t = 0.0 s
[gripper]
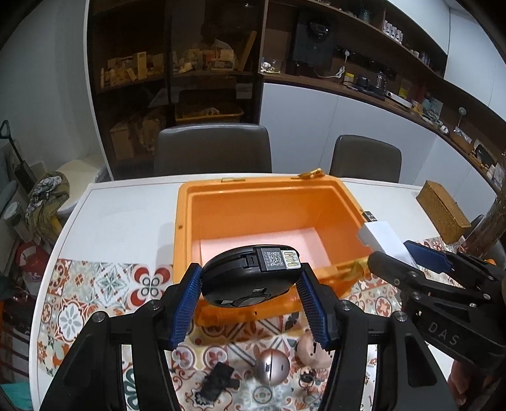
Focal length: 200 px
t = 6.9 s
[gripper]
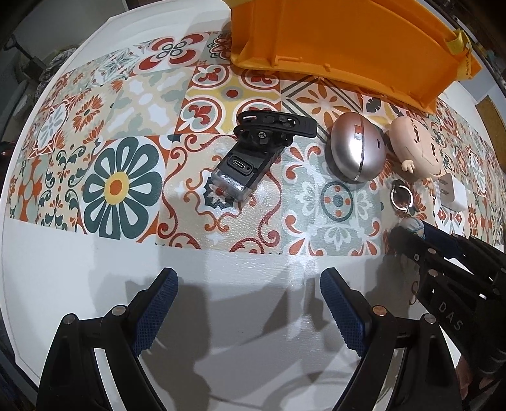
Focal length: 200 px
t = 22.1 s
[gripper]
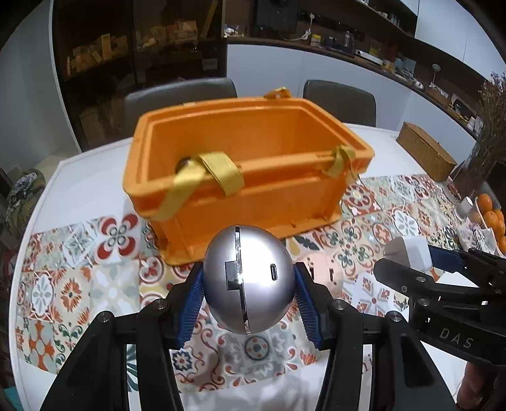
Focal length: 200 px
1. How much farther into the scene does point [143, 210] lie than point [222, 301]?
Around 0.071 m deeper.
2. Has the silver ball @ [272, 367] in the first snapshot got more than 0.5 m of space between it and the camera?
No.
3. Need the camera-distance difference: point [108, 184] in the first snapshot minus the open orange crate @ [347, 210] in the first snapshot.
0.192 m behind.
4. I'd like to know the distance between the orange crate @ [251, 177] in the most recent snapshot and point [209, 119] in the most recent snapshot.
Around 0.172 m.
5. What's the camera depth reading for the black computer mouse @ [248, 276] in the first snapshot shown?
The black computer mouse @ [248, 276] in the first snapshot shown sits about 0.088 m away.
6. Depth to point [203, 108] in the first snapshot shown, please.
About 1.028 m.
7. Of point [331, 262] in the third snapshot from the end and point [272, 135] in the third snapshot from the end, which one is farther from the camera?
The farther one is point [272, 135] in the third snapshot from the end.
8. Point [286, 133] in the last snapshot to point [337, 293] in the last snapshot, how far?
Close to 0.294 m.
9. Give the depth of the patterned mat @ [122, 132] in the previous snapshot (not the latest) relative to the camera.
It's roughly 0.155 m from the lens.
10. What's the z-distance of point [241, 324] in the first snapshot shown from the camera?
I'd say 0.286 m.
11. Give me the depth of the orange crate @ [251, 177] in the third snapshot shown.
It's about 0.182 m away.
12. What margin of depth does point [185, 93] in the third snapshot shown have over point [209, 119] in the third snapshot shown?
Around 0.230 m deeper.
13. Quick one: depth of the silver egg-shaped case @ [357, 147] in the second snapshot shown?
Around 0.130 m.
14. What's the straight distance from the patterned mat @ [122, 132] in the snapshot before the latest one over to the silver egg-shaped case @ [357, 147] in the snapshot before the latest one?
They're about 0.207 m apart.
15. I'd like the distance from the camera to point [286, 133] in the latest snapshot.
The depth is 0.365 m.
